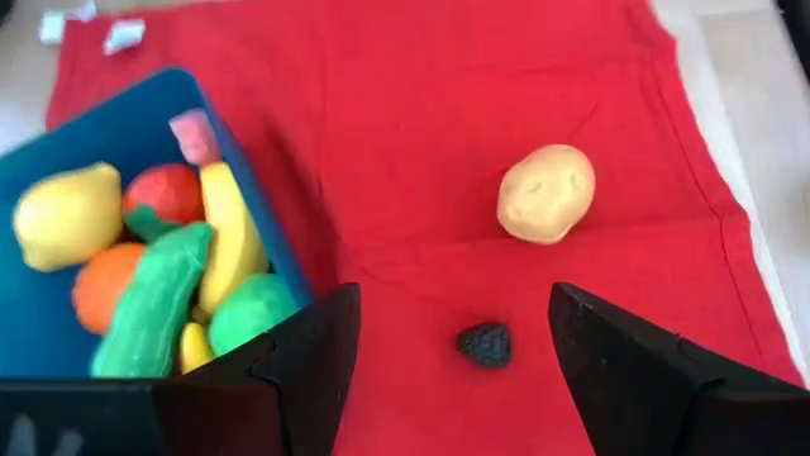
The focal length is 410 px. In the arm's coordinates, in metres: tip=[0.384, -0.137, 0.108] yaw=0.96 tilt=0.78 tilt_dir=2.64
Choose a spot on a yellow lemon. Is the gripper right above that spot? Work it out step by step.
Yellow lemon: pixel (67, 215)
Where the gripper would land: (451, 358)
Gap right in the picture ≈ -0.192 m
Gap up in the picture ≈ 0.065 m
Picture right, in the arm's axes = (cos(yaw), sin(yaw)) = (cos(0.96), sin(0.96)) = (0.574, 0.819)
Picture up, in the arm's axes = (-sin(yaw), cos(yaw)) = (-0.819, 0.574)
Move = gap right · picture right + gap up · picture up = -0.192 · (0.574, 0.819) + 0.065 · (-0.819, 0.574) = (-0.163, -0.120) m
New position = tip + move = (0.384, -0.137) + (-0.163, -0.120) = (0.221, -0.257) m
Distance to move = √((-0.163)² + (-0.120)²) = 0.202 m
Lined up (within 0.02 m)? 0.202 ≥ 0.02, so no
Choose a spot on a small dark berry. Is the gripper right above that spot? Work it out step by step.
Small dark berry: pixel (484, 342)
Where the gripper would land: (451, 358)
Gap right in the picture ≈ 0.015 m
Gap up in the picture ≈ 0.005 m
Picture right, in the arm's axes = (cos(yaw), sin(yaw)) = (cos(0.96), sin(0.96)) = (0.574, 0.819)
Picture up, in the arm's axes = (-sin(yaw), cos(yaw)) = (-0.819, 0.574)
Move = gap right · picture right + gap up · picture up = 0.015 · (0.574, 0.819) + 0.005 · (-0.819, 0.574) = (0.005, 0.015) m
New position = tip + move = (0.384, -0.137) + (0.005, 0.015) = (0.389, -0.122) m
Distance to move = √(0.005² + 0.015²) = 0.016 m
Lined up (within 0.02 m)? 0.016 < 0.02, so yes
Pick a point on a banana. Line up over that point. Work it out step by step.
Banana: pixel (230, 247)
Where the gripper would land: (451, 358)
Gap right in the picture ≈ -0.113 m
Gap up in the picture ≈ 0.053 m
Picture right, in the arm's axes = (cos(yaw), sin(yaw)) = (cos(0.96), sin(0.96)) = (0.574, 0.819)
Picture up, in the arm's axes = (-sin(yaw), cos(yaw)) = (-0.819, 0.574)
Move = gap right · picture right + gap up · picture up = -0.113 · (0.574, 0.819) + 0.053 · (-0.819, 0.574) = (-0.108, -0.062) m
New position = tip + move = (0.384, -0.137) + (-0.108, -0.062) = (0.276, -0.199) m
Distance to move = √((-0.108)² + (-0.062)²) = 0.125 m
Already lined up (within 0.02 m)? 0.125 ≥ 0.02, so no
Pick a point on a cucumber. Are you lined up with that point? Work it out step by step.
Cucumber: pixel (158, 298)
Where the gripper would land: (451, 358)
Gap right in the picture ≈ -0.135 m
Gap up in the picture ≈ 0.022 m
Picture right, in the arm's axes = (cos(yaw), sin(yaw)) = (cos(0.96), sin(0.96)) = (0.574, 0.819)
Picture up, in the arm's axes = (-sin(yaw), cos(yaw)) = (-0.819, 0.574)
Move = gap right · picture right + gap up · picture up = -0.135 · (0.574, 0.819) + 0.022 · (-0.819, 0.574) = (-0.096, -0.098) m
New position = tip + move = (0.384, -0.137) + (-0.096, -0.098) = (0.288, -0.235) m
Distance to move = √((-0.096)² + (-0.098)²) = 0.137 m
Lined up (within 0.02 m)? 0.137 ≥ 0.02, so no
